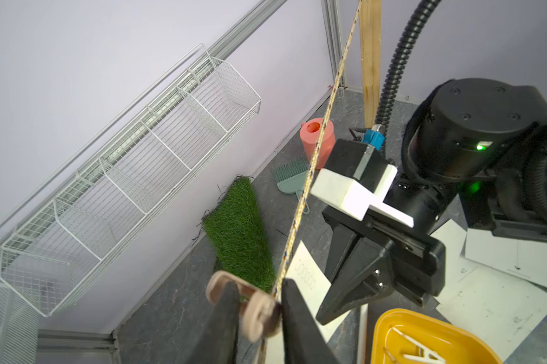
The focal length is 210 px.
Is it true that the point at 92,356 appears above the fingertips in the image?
No.
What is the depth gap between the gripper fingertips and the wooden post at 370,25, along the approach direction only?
Roughly 29.9 cm.
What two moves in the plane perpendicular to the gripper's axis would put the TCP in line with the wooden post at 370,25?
Right: 16.4 cm; up: 12.4 cm.
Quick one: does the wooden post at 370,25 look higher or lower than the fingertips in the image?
Higher.
